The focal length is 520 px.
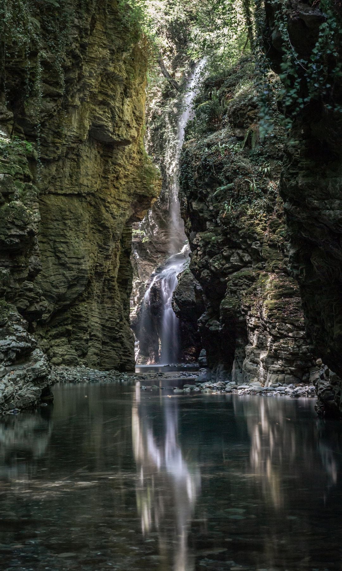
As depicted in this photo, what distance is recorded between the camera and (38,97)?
15.2 metres

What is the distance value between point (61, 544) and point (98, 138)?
859 inches

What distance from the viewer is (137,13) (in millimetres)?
21500

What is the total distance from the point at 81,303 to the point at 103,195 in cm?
520

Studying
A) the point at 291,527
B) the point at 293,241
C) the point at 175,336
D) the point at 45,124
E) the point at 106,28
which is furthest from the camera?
the point at 175,336

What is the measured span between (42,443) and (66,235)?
54.8 feet

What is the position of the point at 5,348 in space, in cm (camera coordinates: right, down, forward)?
(-289, 110, 901)

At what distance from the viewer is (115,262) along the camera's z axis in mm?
25938

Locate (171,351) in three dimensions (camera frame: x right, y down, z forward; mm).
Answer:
(37, 5115, 40281)

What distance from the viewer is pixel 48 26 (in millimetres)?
16141

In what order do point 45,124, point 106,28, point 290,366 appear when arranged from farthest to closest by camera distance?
point 106,28 → point 45,124 → point 290,366

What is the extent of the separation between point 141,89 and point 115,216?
6404 mm

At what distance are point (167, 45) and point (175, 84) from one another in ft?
9.35

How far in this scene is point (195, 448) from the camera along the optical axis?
5.19 meters

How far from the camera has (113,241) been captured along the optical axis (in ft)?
82.1

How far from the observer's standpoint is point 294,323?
41.6 ft

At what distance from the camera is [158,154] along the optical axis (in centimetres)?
4209

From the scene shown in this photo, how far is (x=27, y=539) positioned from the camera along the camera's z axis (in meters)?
2.43

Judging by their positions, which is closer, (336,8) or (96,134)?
(336,8)

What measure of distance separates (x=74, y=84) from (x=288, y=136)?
14298 mm

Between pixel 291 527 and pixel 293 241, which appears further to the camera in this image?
pixel 293 241

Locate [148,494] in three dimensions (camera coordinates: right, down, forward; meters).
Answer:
(-0.15, 1.35, 3.35)

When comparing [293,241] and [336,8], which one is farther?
[293,241]
